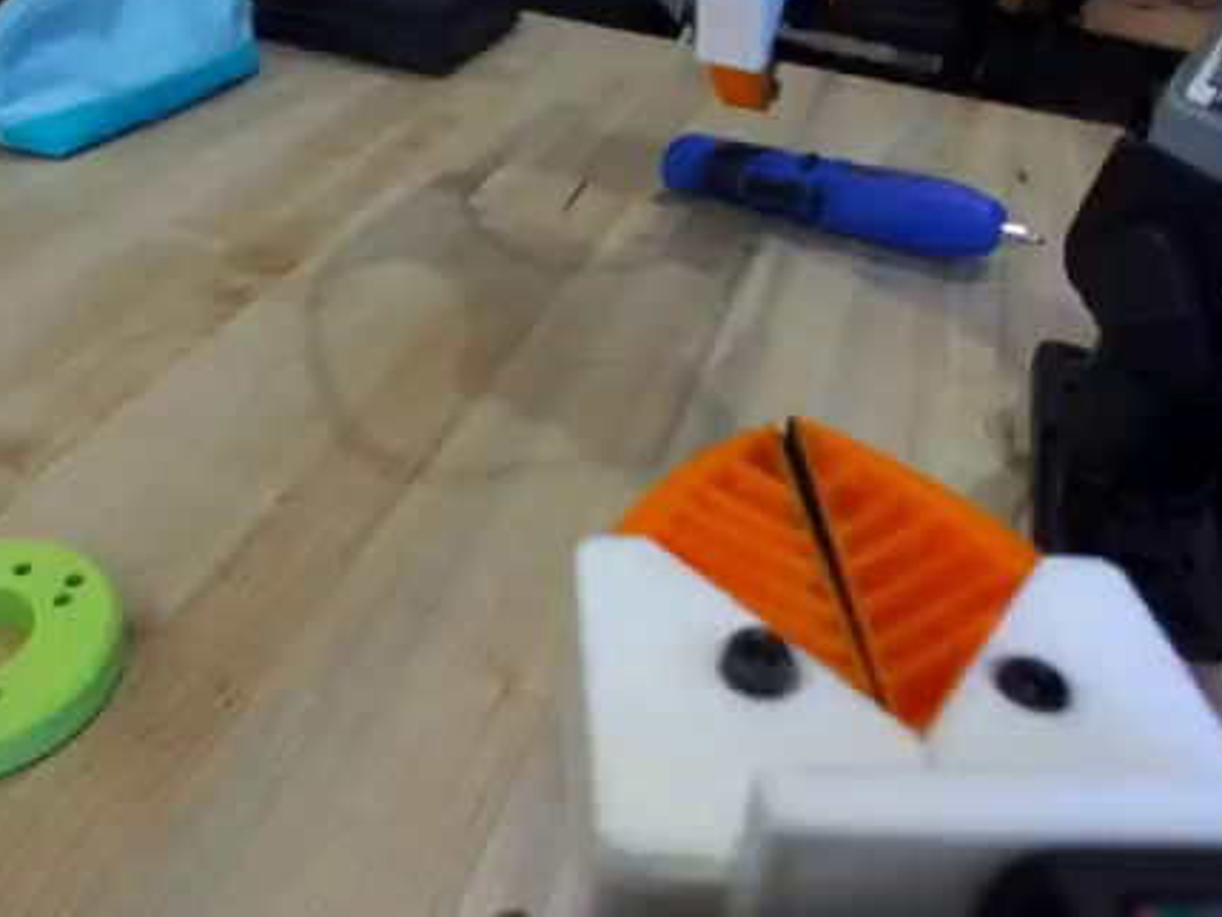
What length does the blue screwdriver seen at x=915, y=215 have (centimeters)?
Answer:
~23.4 cm
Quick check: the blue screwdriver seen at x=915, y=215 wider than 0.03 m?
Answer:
Yes
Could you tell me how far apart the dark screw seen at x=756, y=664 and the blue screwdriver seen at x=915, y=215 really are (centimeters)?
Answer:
~54.4 cm
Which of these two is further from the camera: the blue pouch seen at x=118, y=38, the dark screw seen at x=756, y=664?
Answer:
The blue pouch
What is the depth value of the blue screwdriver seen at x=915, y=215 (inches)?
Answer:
~23.4 in
